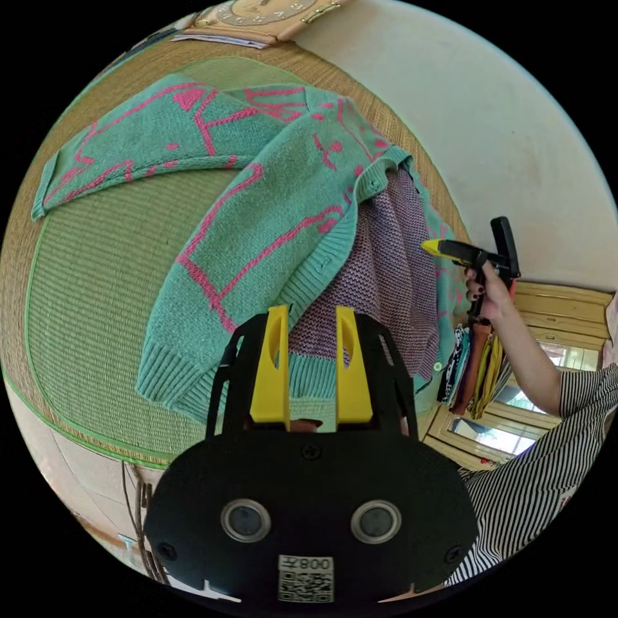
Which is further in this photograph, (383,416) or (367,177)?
(367,177)

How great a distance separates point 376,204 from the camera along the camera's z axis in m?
0.227

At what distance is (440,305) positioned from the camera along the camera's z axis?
0.385 metres

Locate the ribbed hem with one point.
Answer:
[309,376]

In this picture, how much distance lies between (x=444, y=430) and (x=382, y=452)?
173.9cm

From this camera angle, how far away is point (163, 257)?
0.132 meters

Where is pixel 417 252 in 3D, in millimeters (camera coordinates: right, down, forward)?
(206, -123, 306)

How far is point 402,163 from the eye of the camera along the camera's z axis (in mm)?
273

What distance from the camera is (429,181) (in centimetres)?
40.2

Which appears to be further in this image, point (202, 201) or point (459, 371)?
point (459, 371)

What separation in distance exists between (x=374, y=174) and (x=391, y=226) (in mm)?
79

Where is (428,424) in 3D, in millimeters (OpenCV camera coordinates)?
(985, 920, 1178)

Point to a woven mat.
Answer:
[96, 276]

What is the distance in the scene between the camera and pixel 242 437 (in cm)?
5.0

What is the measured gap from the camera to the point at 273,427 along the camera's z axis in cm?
6.1

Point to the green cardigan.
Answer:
(257, 212)

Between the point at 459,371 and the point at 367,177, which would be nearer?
the point at 367,177

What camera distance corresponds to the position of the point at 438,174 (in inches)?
17.45

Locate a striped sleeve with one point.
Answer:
(547,438)

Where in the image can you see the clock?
(264, 16)

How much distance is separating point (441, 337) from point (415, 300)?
5.81 inches

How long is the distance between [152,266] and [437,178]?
804 millimetres
